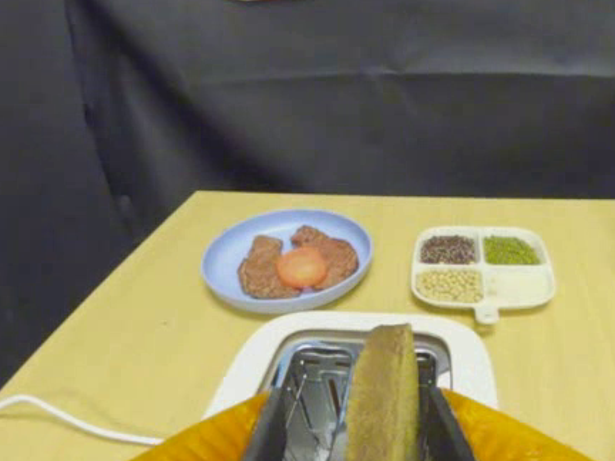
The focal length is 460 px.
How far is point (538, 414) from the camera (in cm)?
30.5
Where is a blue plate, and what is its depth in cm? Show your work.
Location: (275, 224)
Opposite edges: (203, 273), (370, 249)
Size in pixels = √((370 - 203)² + (273 - 249)²) = 169 px
Physical size ≈ 19.5 cm
Depth = focal length × physical size / size in pixels = 460 × 19.5 / 169 = 53.1 cm
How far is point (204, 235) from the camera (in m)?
0.607
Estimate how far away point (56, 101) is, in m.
0.627
